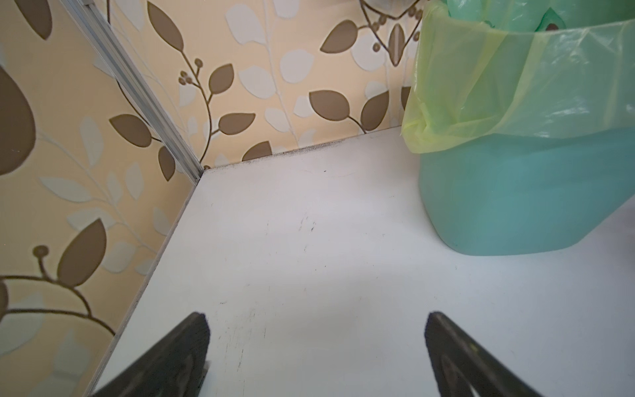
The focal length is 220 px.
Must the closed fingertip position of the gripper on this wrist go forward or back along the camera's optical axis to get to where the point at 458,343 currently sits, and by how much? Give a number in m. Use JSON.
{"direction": "back", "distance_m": 0.022}

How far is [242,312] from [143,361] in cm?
29.6

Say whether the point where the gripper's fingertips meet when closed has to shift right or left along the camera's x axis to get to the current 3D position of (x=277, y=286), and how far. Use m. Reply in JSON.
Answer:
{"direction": "left", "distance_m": 0.062}

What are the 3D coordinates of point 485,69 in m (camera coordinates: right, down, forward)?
(0.128, -0.092, 0.168)

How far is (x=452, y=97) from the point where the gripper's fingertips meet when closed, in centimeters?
21.6

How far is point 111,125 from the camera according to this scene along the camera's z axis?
41.5cm

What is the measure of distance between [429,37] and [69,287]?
1.856 feet

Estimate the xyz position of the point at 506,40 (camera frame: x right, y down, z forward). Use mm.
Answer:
(129, -101, 151)

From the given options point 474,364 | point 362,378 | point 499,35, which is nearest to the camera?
point 474,364

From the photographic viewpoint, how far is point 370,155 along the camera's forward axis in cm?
52.4

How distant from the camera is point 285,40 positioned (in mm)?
493

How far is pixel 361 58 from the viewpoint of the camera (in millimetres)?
508

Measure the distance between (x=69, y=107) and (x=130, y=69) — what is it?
0.156m

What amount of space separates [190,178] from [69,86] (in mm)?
279

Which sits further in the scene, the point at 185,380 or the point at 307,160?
the point at 307,160

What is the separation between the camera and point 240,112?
58.8 cm

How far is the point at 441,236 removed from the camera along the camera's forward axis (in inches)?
13.04

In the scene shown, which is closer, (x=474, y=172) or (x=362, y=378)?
(x=474, y=172)

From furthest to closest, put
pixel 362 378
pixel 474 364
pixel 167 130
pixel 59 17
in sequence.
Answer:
pixel 167 130, pixel 59 17, pixel 362 378, pixel 474 364

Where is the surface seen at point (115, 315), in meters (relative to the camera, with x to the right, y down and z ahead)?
(-0.350, 0.191, 0.383)

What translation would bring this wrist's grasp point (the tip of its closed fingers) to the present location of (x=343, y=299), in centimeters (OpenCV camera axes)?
(3.7, 8.4, 21.8)

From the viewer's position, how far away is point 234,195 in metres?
0.539

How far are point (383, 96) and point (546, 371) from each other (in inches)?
20.93

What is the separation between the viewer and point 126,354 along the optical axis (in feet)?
1.098

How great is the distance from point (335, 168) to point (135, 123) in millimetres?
436

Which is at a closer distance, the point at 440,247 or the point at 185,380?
the point at 185,380

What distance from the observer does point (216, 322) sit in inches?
13.04
